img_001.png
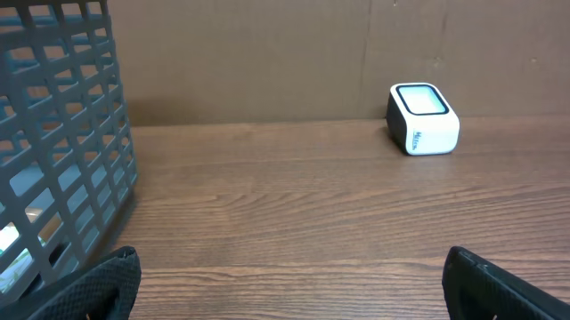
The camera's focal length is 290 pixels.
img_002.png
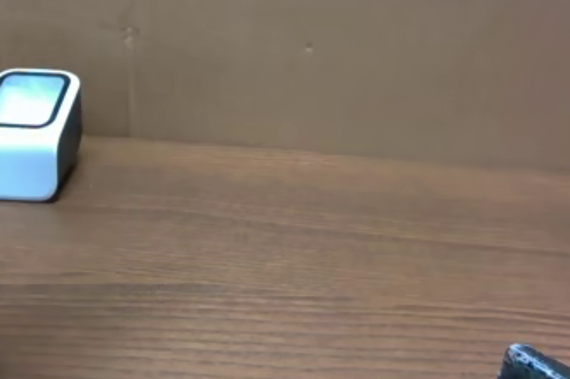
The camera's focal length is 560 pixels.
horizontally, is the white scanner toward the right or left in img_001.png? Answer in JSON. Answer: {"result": "right"}
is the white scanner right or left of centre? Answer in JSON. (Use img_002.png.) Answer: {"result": "left"}
